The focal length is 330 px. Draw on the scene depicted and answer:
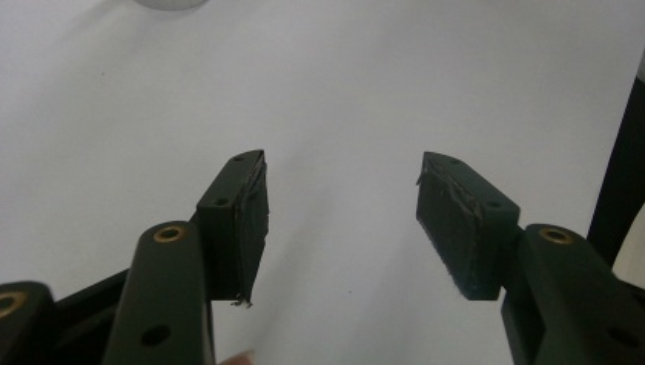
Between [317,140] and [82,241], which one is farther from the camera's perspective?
[317,140]

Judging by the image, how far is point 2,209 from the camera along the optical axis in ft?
0.492

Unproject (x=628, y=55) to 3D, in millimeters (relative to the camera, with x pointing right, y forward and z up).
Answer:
(235, 254, 97)

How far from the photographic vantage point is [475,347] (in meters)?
0.159

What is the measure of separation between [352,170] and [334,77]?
62 mm

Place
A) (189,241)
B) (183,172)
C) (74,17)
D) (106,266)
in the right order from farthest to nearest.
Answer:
(74,17) → (183,172) → (106,266) → (189,241)

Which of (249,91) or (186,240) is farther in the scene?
(249,91)

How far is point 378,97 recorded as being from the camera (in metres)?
0.204

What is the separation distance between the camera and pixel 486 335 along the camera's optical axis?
162mm

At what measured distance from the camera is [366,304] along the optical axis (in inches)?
6.26

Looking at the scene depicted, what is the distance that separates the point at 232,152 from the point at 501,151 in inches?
6.28

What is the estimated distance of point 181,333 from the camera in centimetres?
5.1

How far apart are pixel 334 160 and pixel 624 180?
211 mm

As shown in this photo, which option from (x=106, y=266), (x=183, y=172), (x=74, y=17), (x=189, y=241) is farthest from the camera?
(x=74, y=17)

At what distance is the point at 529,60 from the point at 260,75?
18.9 cm

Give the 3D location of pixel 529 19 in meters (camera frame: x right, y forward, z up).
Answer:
(0.157, 0.251, 0.124)

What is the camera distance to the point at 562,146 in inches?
8.36

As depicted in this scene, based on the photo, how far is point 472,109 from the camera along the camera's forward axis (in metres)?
0.212

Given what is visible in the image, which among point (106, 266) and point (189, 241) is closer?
point (189, 241)

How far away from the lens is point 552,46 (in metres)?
0.244

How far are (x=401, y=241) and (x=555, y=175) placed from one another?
0.112 m

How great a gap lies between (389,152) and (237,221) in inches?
5.09

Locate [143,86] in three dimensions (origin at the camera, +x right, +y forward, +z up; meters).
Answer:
(-0.098, 0.182, 0.053)
